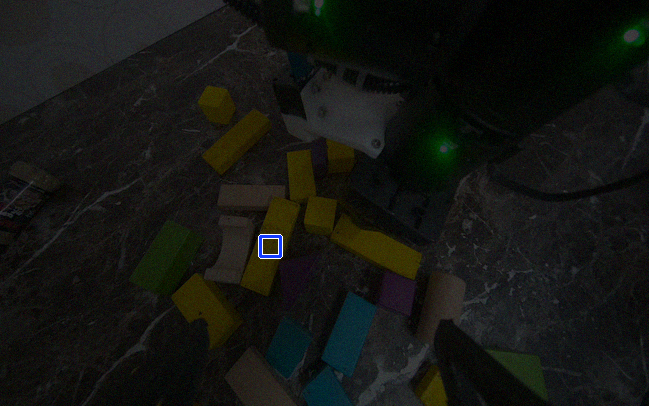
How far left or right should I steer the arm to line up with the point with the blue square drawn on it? 52 millimetres left
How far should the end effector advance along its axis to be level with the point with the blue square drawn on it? 123 millimetres
